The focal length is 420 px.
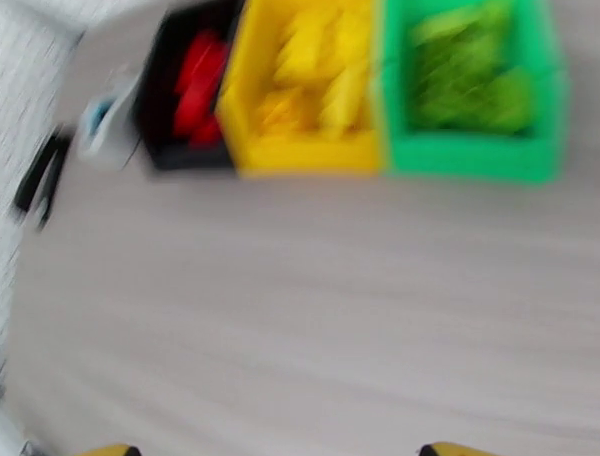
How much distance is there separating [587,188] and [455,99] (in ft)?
0.388

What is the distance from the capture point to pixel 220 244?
387 mm

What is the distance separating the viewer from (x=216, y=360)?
0.362 meters

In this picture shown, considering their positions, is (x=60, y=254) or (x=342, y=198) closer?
(x=342, y=198)

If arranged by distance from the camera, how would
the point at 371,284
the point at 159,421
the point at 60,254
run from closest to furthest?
the point at 371,284
the point at 159,421
the point at 60,254

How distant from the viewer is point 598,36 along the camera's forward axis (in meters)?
0.259

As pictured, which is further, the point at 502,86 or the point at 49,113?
the point at 49,113

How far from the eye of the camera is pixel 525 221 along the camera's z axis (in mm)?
269

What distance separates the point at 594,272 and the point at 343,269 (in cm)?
19.5

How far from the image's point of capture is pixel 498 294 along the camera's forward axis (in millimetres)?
268

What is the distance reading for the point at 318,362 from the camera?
0.319 m

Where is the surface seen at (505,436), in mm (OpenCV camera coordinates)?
(146, 142, 240)

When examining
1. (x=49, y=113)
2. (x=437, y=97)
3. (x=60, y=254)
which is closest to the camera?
(x=437, y=97)

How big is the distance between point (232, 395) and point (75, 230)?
1.075 ft

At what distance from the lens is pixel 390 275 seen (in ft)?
1.013

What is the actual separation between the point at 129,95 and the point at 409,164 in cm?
34.4

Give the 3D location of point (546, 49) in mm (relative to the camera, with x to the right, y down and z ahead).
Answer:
(152, -113, 206)

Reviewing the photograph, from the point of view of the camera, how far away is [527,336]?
9.91 inches

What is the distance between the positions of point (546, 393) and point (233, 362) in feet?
0.847

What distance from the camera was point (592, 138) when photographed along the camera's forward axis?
253mm

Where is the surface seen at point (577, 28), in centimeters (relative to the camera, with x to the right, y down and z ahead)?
(24.3, -18.0, 27.0)

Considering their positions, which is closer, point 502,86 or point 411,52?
point 502,86

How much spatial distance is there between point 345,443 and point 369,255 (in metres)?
0.147
